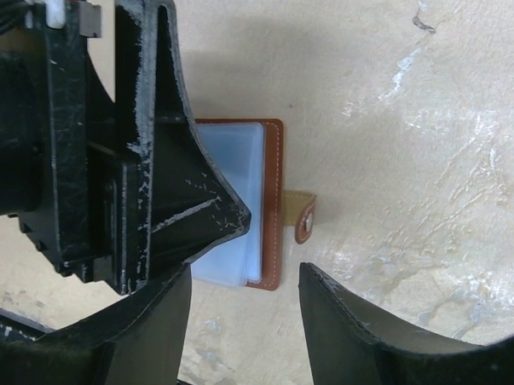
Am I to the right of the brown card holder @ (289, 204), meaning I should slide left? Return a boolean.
false

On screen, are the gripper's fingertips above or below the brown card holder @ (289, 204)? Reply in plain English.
The gripper's fingertips appear below the brown card holder @ (289, 204) in the image.

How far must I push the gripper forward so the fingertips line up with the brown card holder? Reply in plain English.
Only counting the approach direction, the brown card holder is forward of the fingertip plane by 0.070 m.

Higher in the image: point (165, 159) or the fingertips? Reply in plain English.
In the image, point (165, 159) appears higher than the fingertips.

